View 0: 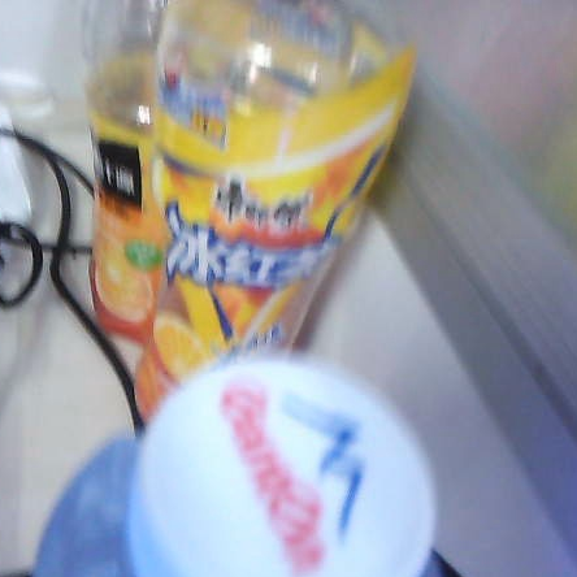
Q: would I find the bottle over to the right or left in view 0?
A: Left.
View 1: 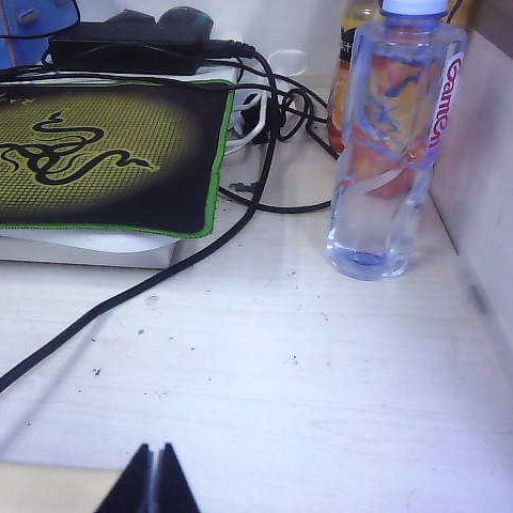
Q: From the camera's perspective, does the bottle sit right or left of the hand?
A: Right.
